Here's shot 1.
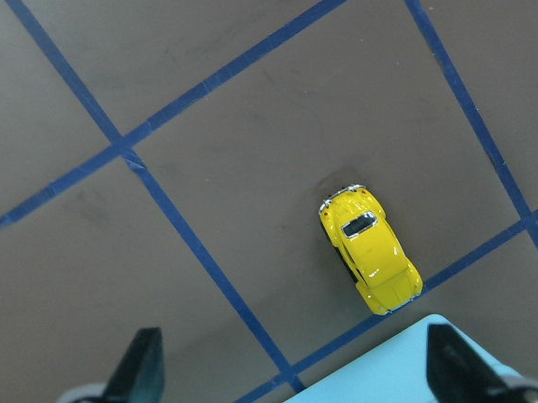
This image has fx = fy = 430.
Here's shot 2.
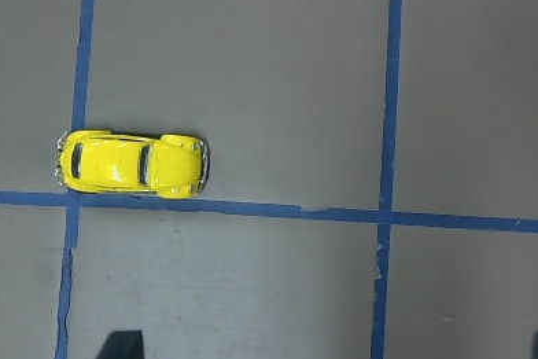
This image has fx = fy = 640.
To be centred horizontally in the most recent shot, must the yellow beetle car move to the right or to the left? right
